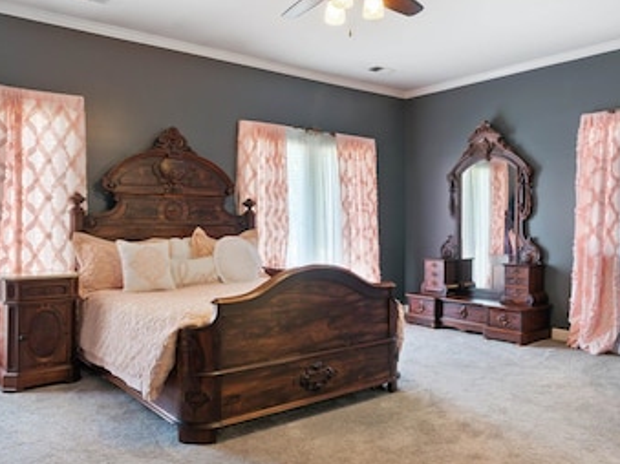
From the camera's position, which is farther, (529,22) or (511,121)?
(511,121)

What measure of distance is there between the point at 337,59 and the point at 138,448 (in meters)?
4.09

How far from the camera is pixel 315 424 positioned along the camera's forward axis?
324 centimetres

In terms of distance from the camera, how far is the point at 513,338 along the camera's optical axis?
5250 mm

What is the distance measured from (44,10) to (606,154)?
16.1 ft

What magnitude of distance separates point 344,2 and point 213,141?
2.81 metres

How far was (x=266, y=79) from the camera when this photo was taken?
5.76 m

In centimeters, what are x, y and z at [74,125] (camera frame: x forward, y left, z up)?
(450, 189, 86)

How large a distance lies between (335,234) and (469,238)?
1513mm

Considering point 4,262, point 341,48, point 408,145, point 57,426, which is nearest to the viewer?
point 57,426

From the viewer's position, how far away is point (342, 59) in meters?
5.58

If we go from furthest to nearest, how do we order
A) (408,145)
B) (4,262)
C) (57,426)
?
(408,145) > (4,262) > (57,426)

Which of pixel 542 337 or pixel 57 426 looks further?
pixel 542 337

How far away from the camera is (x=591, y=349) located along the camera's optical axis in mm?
4889

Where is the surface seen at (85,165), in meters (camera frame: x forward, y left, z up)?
(4.58, 1.83, 0.55)

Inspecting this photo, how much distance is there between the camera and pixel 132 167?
4830 mm

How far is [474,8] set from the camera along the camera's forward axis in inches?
163

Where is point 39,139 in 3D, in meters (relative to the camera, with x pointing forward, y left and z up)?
(4.35, 2.09, 0.72)

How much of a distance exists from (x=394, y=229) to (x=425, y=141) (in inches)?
45.6

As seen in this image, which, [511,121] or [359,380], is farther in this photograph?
[511,121]

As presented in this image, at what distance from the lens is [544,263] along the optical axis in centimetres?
555

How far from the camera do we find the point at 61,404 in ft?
12.0

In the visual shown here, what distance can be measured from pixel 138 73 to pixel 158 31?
0.41 metres
